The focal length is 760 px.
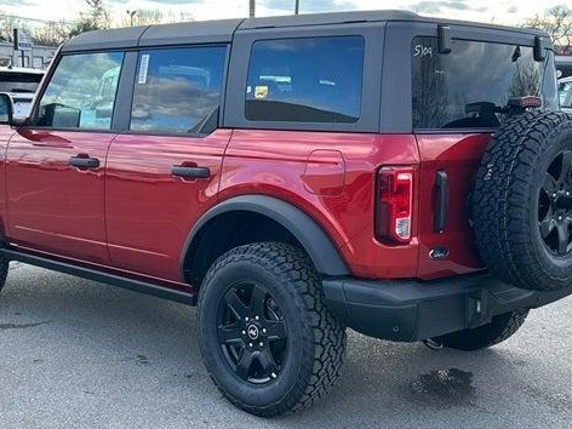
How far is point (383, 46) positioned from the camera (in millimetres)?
3423

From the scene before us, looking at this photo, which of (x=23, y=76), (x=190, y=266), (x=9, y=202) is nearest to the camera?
(x=190, y=266)

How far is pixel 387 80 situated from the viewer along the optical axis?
3.39 meters

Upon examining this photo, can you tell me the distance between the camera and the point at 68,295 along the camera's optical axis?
5925 mm

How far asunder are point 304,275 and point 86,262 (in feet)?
5.93

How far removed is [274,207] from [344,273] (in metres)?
0.46

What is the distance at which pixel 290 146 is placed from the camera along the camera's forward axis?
3.60m

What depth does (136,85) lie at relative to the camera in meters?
4.46

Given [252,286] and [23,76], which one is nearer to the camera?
[252,286]

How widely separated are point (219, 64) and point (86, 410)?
1.92 metres

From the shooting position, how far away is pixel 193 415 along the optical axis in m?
3.77

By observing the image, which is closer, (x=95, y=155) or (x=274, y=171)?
(x=274, y=171)

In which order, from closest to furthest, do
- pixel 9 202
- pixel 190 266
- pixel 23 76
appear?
pixel 190 266
pixel 9 202
pixel 23 76

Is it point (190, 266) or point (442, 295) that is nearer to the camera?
point (442, 295)

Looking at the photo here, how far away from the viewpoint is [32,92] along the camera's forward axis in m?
13.8

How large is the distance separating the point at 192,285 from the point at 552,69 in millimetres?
2378

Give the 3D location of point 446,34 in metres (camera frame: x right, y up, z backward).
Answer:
(0.74, 0.83, -3.52)

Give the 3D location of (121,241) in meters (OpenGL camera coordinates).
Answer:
(-0.96, -0.16, -4.41)

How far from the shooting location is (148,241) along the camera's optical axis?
4.26 m

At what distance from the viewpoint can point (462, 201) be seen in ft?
11.6

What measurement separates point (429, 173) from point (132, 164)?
5.73ft

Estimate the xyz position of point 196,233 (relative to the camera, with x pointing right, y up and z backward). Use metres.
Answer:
(-0.46, -0.10, -3.94)

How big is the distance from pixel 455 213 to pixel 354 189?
512mm
